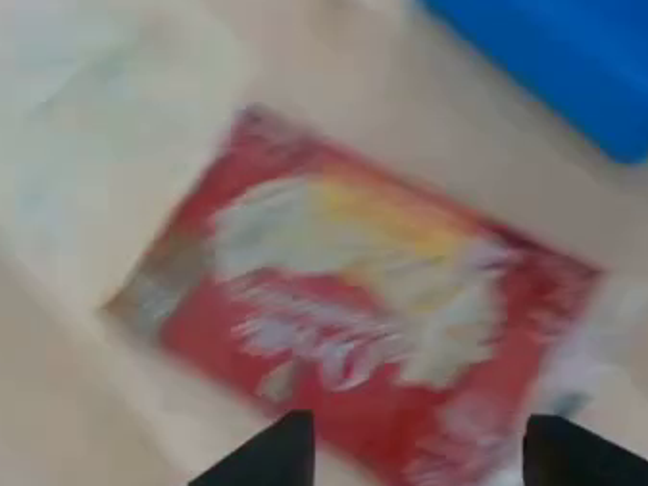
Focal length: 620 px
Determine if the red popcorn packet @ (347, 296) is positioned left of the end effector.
yes
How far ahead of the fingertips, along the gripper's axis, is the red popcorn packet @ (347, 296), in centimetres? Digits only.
11.2
